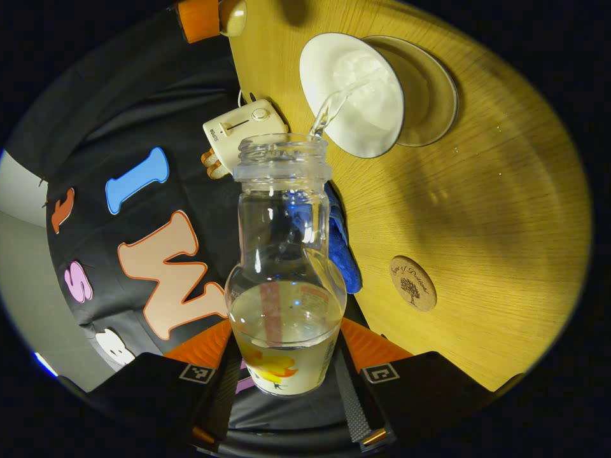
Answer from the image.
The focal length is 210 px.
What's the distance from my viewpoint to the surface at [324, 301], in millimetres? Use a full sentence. From where the picture was taken, the surface at [324, 301] is about 81 millimetres away.
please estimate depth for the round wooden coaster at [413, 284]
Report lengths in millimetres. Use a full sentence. Along the camera's viewing axis, the round wooden coaster at [413, 284] is 234 millimetres out.
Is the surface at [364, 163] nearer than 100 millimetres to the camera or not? No
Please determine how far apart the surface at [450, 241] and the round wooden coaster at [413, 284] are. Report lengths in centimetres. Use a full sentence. The estimated distance from the round wooden coaster at [413, 284] to the surface at [450, 241] is 11.5 centimetres.
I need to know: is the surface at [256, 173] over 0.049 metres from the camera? Yes
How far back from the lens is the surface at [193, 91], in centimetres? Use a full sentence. The distance between the lens and the surface at [193, 91] is 39.7 centimetres.
